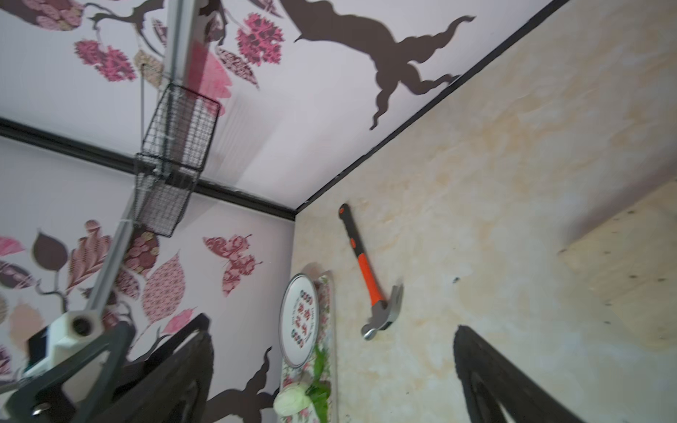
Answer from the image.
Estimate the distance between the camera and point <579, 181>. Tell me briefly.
Roughly 26.5 cm from the viewpoint.
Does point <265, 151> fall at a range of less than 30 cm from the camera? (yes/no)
no
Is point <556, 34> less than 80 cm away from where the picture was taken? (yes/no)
yes
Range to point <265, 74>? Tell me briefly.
46.6 cm, roughly.
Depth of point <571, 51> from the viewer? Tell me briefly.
Approximately 29.9 cm.
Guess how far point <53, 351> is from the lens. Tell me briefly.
Estimated at 22.9 cm.
